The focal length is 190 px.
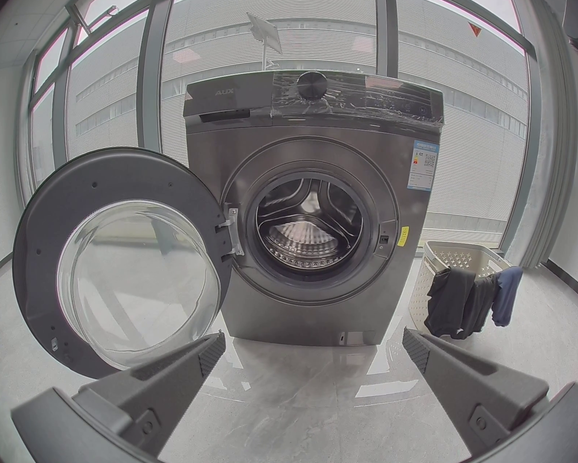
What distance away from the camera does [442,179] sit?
3.464 ft

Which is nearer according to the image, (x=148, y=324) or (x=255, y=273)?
(x=148, y=324)

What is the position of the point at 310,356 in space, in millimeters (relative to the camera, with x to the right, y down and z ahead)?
(72, 461, 614)

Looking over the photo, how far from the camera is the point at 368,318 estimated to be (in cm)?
54.9

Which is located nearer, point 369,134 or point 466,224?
point 369,134

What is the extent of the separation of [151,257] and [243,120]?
32.3cm

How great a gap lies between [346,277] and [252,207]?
0.314 metres

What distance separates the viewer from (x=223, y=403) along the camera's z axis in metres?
0.451

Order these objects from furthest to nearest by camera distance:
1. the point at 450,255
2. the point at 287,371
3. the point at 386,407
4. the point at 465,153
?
the point at 465,153
the point at 450,255
the point at 287,371
the point at 386,407

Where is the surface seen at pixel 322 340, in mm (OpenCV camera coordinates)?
(115, 395, 616)

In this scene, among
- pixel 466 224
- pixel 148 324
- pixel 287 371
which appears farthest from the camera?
pixel 466 224

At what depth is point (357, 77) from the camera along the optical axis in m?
0.307

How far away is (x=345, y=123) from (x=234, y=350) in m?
0.806

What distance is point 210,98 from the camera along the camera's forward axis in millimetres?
355

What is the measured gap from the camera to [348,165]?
388 mm

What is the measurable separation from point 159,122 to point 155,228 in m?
1.290

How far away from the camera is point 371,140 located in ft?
1.152

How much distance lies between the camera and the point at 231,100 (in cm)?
35.1

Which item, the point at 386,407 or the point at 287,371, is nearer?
the point at 386,407

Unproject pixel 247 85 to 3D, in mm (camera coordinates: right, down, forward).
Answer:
(-93, -306, 340)

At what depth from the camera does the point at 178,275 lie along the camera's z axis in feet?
1.121

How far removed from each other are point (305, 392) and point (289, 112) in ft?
2.533

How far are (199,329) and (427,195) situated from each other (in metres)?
0.587
